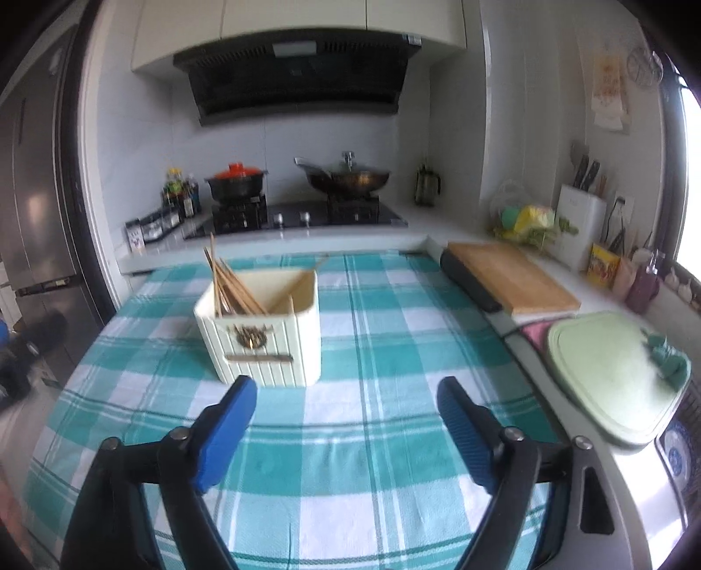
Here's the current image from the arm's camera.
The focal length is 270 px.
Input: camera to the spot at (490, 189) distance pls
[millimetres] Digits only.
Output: 782
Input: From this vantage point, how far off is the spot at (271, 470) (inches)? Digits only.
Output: 10
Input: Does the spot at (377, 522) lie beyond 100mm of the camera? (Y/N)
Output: Y
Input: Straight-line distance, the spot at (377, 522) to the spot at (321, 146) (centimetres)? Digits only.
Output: 131
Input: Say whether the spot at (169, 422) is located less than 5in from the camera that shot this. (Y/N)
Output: N
